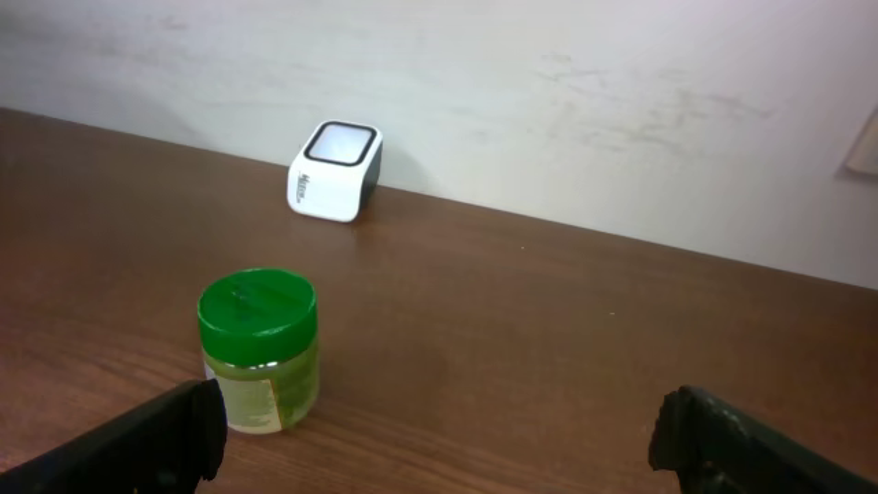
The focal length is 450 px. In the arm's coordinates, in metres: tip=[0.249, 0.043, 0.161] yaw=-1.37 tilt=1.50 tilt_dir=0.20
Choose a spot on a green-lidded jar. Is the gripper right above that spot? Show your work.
Green-lidded jar: pixel (257, 306)
Where the gripper would land: below the picture
Offset right in the picture ≈ -0.094 m
Offset up in the picture ≈ 0.140 m
Picture right, in the arm's axes = (cos(yaw), sin(yaw)) = (cos(-1.37), sin(-1.37)) = (0.199, -0.980)
Picture up, in the arm's axes = (-sin(yaw), cos(yaw)) = (0.980, 0.199)
Move = offset right * picture right + offset up * picture up = -0.094 * (0.199, -0.980) + 0.140 * (0.980, 0.199) = (0.118, 0.120) m
New position = tip + move = (0.249, 0.043) + (0.118, 0.120) = (0.367, 0.163) m
Length of the move = sqrt(0.118^2 + 0.120^2) = 0.168 m
Lined up (within 0.02 m)? 0.168 >= 0.02, so no
